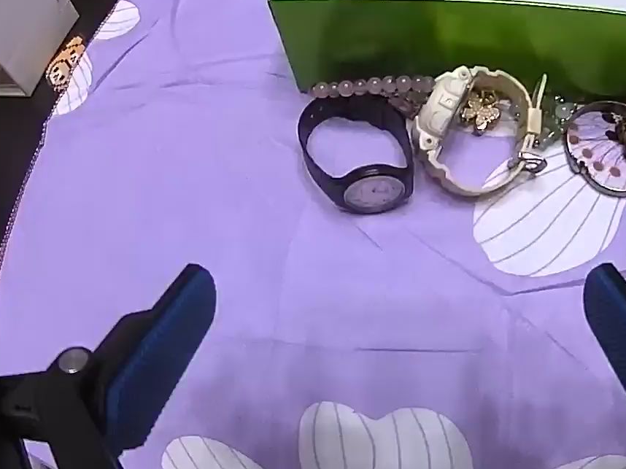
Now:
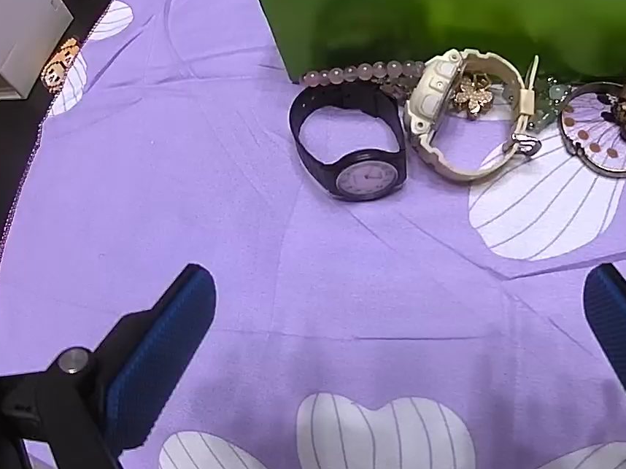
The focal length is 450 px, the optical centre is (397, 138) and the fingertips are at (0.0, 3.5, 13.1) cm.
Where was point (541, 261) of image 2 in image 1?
[542, 277]
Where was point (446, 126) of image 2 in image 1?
[452, 141]
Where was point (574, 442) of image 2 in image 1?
[568, 453]
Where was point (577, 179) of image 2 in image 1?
[580, 198]
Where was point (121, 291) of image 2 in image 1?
[125, 295]
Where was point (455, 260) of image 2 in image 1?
[458, 274]
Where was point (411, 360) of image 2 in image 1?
[412, 371]
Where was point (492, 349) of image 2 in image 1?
[492, 363]
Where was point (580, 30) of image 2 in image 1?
[586, 50]
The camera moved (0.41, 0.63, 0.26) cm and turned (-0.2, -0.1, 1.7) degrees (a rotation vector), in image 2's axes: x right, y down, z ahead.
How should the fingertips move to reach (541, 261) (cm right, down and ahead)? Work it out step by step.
Match in image 1: (542, 277)
Lens distortion: too large to triangulate
Depth by eye ≈ 19.7 cm
Right of the camera ≈ 6.8 cm
Down from the camera ≈ 5.7 cm
Offset = (right, down, depth) − fingertips = (6.8, 5.7, 19.7) − (0.0, 3.5, 13.1) = (6.8, 2.2, 6.6) cm
If I closed now, would that point be between the fingertips? no
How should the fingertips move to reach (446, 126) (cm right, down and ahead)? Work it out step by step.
Match in image 1: (452, 141)
Lens distortion: small
With the camera's turn undone = (452, 141) rotated by (0.2, 0.1, -1.7) degrees = (453, 138)
Parallax in y = 138 − 126 = 12 px
Pixels from centre = 138 − 138 = 0 px
Depth = (focal length × move down − pixels from centre × move ahead) ÷ parallax = (450 × 0.63 − 0 × 0.26) ÷ 12 = (283.5 − 0) ÷ 12 = 283.5 ÷ 12 = 23.6 cm
Right of the camera = (x − centre x) × depth ÷ focal length = (446 − 397) × 23.6 ÷ 450 = 2.6 cm
Down from the camera = (y − centre y) × depth ÷ focal length = (126 − 138) × 23.6 ÷ 450 = -0.6 cm
Offset = (right, down, depth) − fingertips = (2.6, -0.6, 23.6) − (0.0, 3.5, 13.1) = (2.6, -4.1, 10.5) cm
If I closed now, would that point be between the fingertips? no
